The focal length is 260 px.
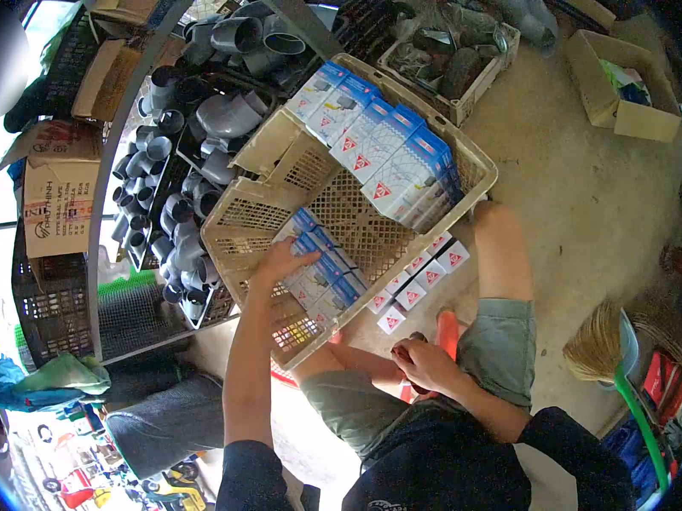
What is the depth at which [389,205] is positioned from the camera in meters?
0.339

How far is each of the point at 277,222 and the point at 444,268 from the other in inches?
19.32

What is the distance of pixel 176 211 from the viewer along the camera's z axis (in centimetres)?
83.6

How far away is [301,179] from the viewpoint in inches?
24.70

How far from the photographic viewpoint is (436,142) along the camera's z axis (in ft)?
1.005

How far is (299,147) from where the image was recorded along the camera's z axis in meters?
0.532

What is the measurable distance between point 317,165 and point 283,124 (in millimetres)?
169

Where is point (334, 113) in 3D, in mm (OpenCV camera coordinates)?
(-9, -226, 375)

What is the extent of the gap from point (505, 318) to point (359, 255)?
38.3cm

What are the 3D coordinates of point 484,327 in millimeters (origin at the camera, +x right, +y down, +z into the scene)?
(230, 114, 362)

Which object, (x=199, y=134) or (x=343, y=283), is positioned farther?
(x=199, y=134)

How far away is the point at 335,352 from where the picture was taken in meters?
0.616

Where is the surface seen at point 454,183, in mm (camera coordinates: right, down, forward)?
(198, -126, 412)

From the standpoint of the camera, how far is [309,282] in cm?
57.5

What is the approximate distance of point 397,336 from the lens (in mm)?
921

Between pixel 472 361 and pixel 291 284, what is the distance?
414 mm

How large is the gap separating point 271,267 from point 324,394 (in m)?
0.300

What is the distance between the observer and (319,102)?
1.252 ft

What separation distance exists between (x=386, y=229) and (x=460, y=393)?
1.299 feet

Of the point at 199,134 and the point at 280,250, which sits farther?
the point at 199,134
